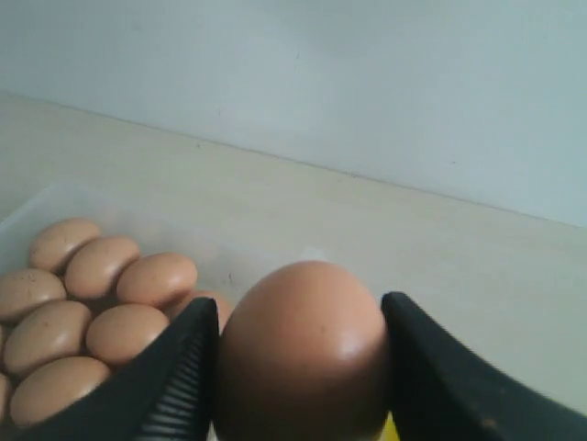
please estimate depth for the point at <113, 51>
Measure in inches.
Approx. 19.8 in
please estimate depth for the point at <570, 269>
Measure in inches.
Approx. 15.6 in
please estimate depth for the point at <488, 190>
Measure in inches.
Approx. 17.3 in
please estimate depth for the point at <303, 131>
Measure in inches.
Approx. 18.7 in
